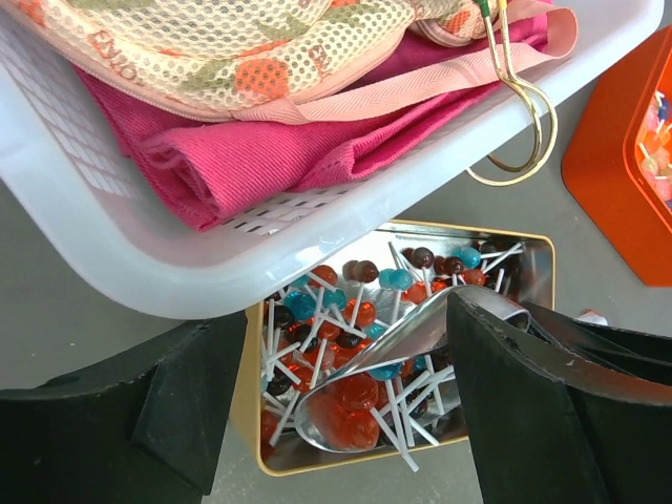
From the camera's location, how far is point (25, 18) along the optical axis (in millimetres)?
121

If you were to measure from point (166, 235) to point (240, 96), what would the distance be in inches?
2.31

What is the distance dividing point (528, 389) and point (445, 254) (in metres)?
0.20

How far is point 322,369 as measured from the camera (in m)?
0.22

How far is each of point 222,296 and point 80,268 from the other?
3.5 centimetres

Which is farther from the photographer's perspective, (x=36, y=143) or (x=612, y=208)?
(x=612, y=208)

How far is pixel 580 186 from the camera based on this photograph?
13.72 inches

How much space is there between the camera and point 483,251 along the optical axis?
281 millimetres

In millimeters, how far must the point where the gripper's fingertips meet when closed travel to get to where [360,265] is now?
84

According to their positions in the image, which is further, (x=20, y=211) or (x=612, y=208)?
(x=612, y=208)

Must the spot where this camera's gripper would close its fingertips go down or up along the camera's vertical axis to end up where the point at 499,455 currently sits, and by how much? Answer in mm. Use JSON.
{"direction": "down", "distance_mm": 29}

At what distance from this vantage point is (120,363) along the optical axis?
0.283ft

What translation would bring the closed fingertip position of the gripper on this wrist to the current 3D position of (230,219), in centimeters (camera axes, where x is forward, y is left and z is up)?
(2.3, 4.8, 3.3)

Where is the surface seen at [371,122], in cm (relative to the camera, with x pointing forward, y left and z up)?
(16.9, -1.2, 5.4)

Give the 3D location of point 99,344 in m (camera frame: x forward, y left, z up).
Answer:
(0.189, 0.113, -0.043)

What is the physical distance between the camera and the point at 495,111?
0.570ft

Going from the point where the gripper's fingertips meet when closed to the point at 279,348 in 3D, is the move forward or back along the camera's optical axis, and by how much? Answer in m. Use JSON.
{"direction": "forward", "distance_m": 0.060}

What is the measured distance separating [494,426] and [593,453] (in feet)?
0.14

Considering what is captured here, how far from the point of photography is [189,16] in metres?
0.13

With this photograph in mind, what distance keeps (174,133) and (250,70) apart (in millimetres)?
36

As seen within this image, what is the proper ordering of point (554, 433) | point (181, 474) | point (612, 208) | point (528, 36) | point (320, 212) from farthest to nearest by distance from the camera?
point (612, 208)
point (528, 36)
point (320, 212)
point (181, 474)
point (554, 433)

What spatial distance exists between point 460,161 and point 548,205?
0.748 feet

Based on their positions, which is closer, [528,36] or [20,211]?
[20,211]

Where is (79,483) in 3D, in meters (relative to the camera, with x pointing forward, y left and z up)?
(0.063, 0.040, -0.036)

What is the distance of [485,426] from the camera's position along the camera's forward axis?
0.352 ft

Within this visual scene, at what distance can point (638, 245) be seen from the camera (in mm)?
365

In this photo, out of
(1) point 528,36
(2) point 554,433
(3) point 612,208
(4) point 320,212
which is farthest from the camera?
(3) point 612,208
